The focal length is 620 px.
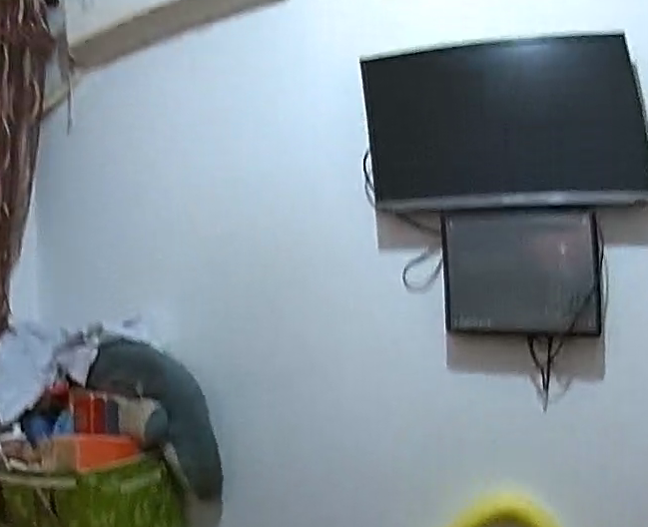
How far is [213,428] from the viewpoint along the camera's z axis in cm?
186.0

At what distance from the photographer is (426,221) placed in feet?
5.451

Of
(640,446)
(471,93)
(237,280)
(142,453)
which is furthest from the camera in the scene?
(237,280)

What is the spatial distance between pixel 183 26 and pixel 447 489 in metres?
1.708

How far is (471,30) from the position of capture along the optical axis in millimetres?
1634

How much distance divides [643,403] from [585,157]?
0.605m

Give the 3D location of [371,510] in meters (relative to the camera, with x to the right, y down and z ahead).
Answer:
(0.152, 0.679, 1.635)

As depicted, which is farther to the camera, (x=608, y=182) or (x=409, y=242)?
(x=409, y=242)

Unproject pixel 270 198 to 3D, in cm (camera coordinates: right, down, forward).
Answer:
(-15.6, -19.8, 185.6)

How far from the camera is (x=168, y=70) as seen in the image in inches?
81.07

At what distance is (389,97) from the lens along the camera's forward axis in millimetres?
1643

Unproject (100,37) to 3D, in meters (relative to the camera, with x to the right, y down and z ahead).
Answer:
(-0.747, -0.866, 2.056)

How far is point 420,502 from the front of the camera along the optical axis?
158.1 centimetres

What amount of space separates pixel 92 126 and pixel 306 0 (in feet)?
3.080

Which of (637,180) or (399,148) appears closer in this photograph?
(637,180)

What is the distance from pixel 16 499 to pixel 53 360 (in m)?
0.532

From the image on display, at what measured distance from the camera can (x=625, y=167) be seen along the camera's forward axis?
4.559ft

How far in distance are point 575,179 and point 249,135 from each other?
0.977 m

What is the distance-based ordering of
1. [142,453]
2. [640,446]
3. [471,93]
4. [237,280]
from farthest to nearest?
[237,280] → [142,453] → [471,93] → [640,446]

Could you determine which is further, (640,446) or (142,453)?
(142,453)

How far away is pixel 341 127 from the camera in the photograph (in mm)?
1775

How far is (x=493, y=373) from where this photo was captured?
155.0 centimetres

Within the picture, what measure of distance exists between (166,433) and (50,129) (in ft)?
4.472
